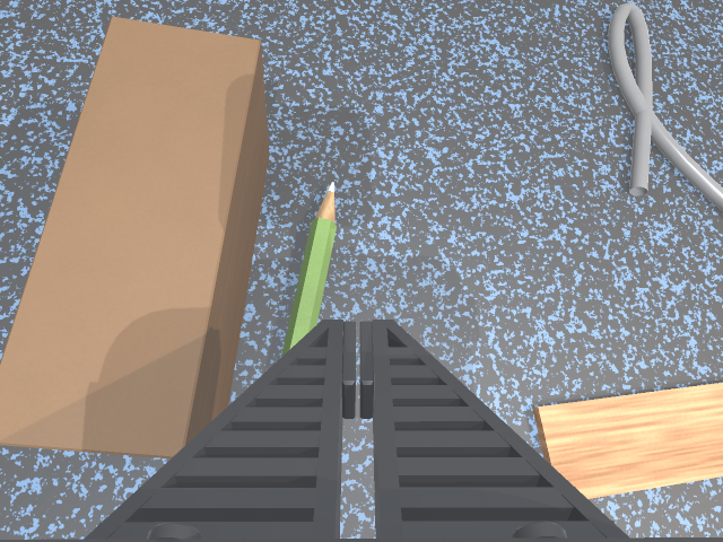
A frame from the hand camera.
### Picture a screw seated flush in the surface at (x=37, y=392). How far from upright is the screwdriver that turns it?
approximately 0 deg

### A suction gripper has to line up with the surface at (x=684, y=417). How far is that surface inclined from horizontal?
approximately 0 deg

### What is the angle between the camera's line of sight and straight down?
approximately 21 deg

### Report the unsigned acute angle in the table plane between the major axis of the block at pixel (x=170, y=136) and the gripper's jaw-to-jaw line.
approximately 85 deg

